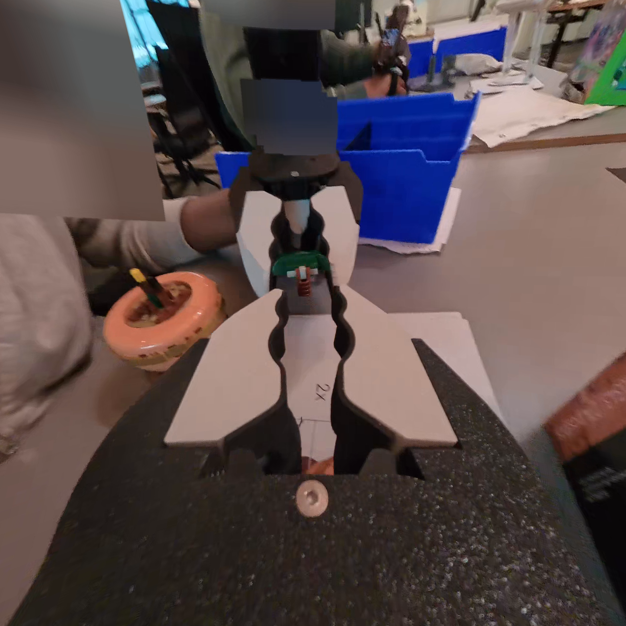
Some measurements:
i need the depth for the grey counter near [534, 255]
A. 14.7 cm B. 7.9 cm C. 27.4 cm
C. 27.4 cm

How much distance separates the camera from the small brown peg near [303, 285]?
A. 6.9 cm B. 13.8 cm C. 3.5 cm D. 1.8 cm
B. 13.8 cm

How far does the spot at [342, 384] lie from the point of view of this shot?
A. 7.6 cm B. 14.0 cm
A. 7.6 cm

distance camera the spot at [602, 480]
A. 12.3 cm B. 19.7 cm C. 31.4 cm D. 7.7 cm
A. 12.3 cm

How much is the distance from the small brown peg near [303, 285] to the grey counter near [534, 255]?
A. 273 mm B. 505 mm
A. 273 mm

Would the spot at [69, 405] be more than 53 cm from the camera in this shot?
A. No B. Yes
A. No

